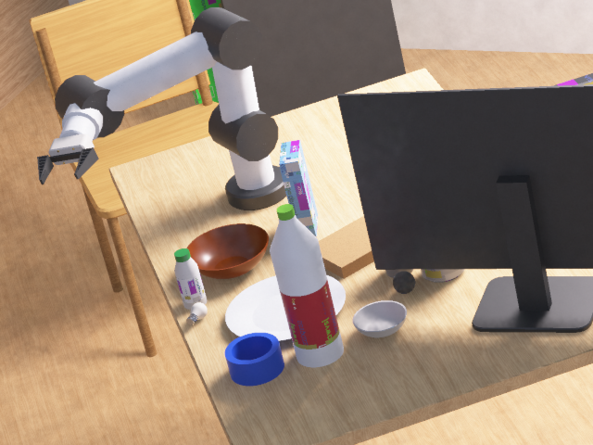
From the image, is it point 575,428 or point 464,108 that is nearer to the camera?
point 464,108

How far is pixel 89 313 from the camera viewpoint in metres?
5.770

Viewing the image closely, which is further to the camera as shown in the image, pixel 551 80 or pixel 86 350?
pixel 551 80

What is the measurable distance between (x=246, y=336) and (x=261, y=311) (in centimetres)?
15.4

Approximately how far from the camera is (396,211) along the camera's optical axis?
3.767m

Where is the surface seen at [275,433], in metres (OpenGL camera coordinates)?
(-0.036, -0.366, -3.619)

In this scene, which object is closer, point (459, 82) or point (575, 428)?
point (575, 428)

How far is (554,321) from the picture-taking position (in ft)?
12.196

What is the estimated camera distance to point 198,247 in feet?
13.643

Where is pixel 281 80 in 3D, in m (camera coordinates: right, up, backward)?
(-0.046, 0.425, -6.226)

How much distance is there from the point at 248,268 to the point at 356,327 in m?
0.348

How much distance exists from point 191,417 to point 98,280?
0.814 metres

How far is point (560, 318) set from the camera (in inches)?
146.51

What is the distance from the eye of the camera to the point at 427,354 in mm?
3729

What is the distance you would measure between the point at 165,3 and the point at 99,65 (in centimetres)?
24.1

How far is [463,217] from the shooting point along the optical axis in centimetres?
372.8

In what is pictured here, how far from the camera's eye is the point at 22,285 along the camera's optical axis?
5985 mm
